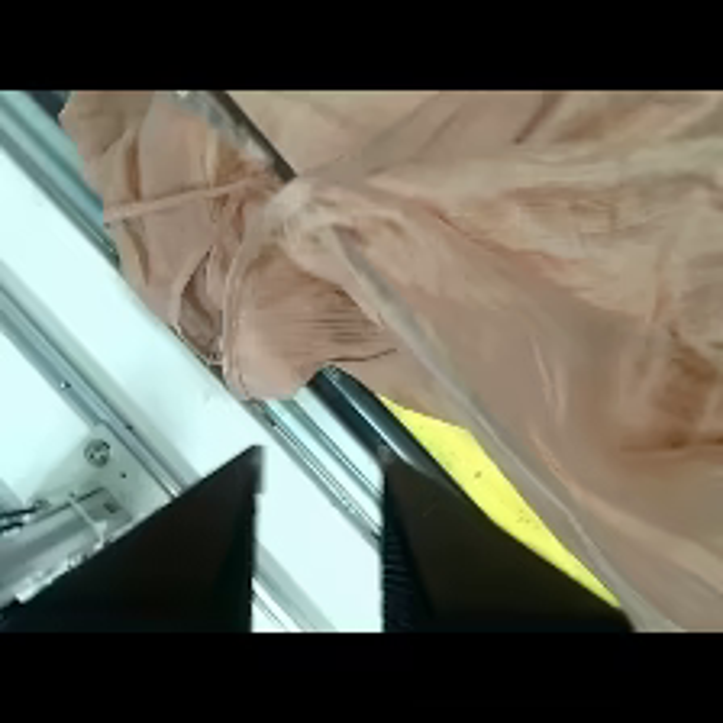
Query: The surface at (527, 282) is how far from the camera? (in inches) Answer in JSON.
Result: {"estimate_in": 15.3}
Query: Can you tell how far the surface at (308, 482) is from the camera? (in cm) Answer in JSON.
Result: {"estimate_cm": 52.5}
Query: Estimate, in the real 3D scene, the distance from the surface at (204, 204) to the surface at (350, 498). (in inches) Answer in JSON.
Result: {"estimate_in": 8.6}
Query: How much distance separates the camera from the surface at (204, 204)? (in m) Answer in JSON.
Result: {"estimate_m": 0.460}
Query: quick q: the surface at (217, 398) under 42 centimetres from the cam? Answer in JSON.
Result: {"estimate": false}
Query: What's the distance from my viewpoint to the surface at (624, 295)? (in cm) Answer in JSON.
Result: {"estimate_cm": 39.3}
